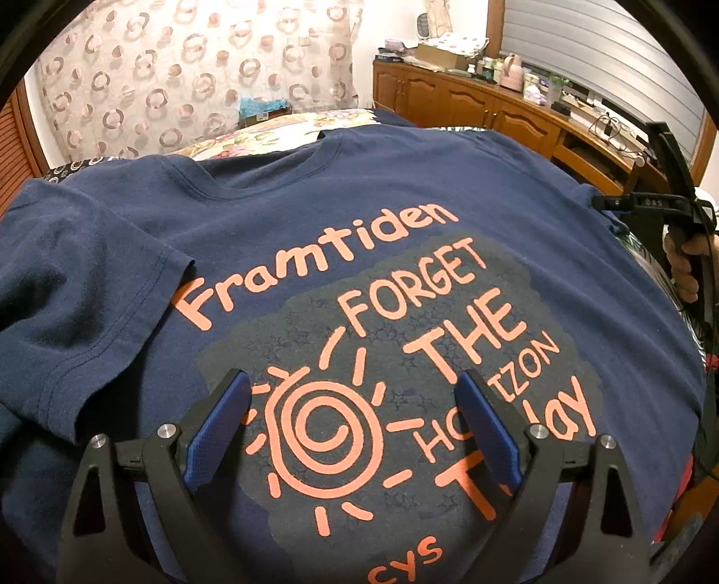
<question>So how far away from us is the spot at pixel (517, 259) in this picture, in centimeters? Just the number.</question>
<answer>16.2</answer>
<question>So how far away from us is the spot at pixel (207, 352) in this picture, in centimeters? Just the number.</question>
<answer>12.2</answer>
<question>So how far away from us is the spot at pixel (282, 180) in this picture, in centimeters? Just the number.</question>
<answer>21.2</answer>
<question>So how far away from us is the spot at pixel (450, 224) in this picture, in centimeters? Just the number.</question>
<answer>18.0</answer>
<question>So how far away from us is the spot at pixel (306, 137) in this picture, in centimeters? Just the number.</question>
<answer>90.8</answer>
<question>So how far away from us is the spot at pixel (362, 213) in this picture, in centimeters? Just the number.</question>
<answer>18.4</answer>
